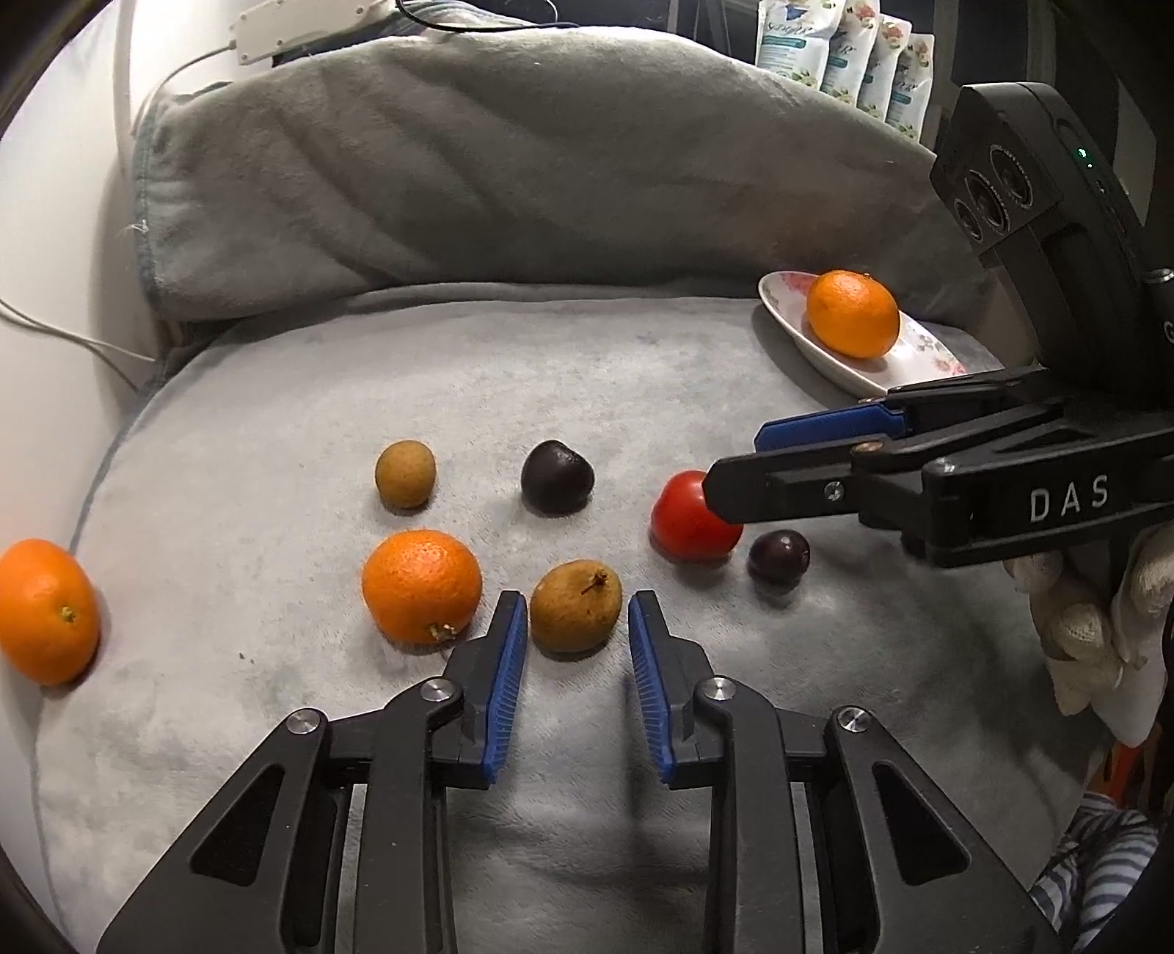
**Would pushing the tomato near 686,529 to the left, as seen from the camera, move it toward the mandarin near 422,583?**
yes

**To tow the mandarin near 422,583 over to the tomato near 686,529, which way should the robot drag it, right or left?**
right

